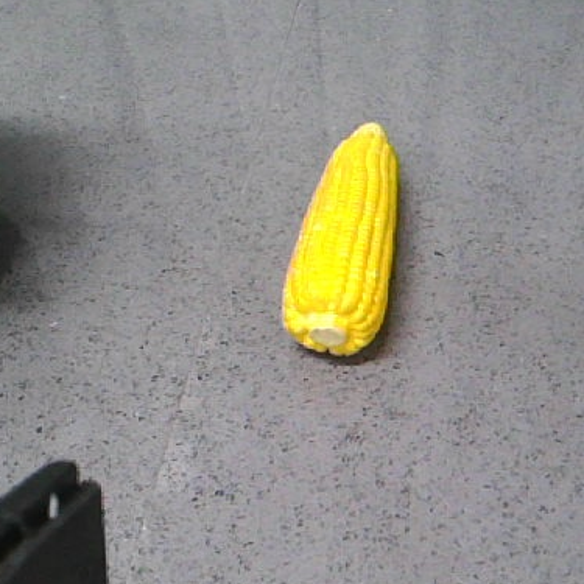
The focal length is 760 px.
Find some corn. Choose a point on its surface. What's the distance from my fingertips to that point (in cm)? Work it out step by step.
Where the fingertips would meet: at (352, 510), depth ≈ 11.7 cm
Corn: at (335, 287), depth ≈ 35.9 cm
Forward = object depth - fingertip depth = 35.9 - 11.7 = 24.2 cm
Right of the fingertips ≈ -0.2 cm
Down from the fingertips ≈ -3.8 cm
Total distance = √(forward² + right² + down²) = √(24.2² + (-0.2)² + (-3.8)²) = 24.5 cm
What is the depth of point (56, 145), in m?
0.530
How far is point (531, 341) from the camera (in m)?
0.387
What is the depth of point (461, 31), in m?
0.630
